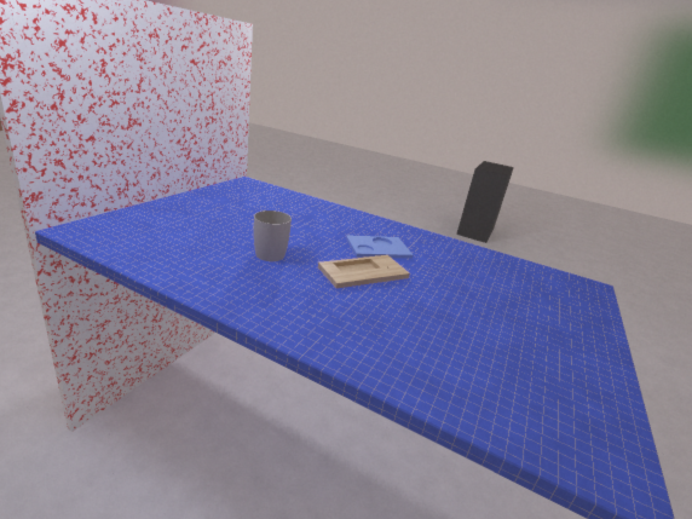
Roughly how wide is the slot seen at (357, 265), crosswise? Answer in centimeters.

about 4.8 cm

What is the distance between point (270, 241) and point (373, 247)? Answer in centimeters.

about 28.4 cm

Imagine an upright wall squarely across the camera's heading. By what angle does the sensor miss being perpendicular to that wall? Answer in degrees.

about 64°

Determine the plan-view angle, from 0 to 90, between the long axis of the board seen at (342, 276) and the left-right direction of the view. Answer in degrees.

about 28°

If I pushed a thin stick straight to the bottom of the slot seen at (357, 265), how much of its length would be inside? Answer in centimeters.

about 1.2 cm

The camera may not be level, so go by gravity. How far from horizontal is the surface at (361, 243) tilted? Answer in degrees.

about 5°

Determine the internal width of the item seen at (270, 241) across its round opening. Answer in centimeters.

about 8.1 cm

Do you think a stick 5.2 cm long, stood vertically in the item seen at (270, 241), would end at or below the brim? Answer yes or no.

yes

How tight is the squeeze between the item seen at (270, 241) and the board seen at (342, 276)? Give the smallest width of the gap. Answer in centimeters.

about 8.1 cm

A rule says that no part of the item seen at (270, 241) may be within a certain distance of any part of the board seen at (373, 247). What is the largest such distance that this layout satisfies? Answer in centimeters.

about 17.3 cm

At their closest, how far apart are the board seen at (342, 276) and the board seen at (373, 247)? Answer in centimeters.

about 1.0 cm

